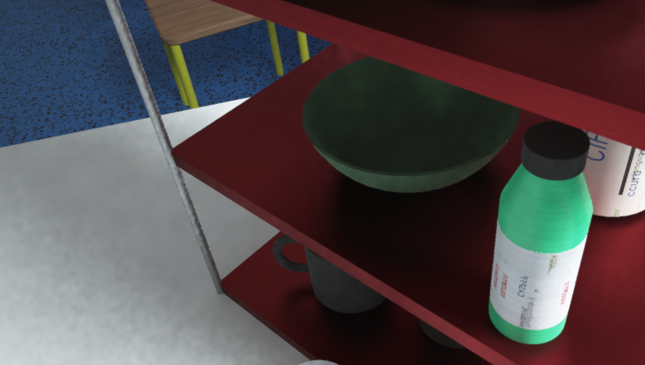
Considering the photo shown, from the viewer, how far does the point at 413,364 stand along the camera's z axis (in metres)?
0.575

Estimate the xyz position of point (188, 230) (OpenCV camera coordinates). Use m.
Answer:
(-0.172, 0.062, 0.772)

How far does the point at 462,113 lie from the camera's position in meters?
0.515

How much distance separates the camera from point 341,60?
637 millimetres

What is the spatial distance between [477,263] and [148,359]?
38.8cm

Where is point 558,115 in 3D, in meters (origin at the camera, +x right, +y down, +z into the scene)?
(0.093, -0.026, 0.236)

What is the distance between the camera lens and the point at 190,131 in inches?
36.89

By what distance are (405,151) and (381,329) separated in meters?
0.204

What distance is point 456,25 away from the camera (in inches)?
10.72

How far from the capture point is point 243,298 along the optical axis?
2.165ft

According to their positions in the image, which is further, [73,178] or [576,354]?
[73,178]

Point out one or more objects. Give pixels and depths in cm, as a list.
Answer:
- bottle (540,234): 30.1 cm
- bowl (403,126): 53.1 cm

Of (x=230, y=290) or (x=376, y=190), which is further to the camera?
(x=230, y=290)

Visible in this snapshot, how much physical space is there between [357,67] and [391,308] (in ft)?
0.837

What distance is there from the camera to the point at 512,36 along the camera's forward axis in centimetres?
26.0

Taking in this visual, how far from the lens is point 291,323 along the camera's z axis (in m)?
0.628

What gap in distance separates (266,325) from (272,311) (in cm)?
1.8

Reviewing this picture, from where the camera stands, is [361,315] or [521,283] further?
[361,315]
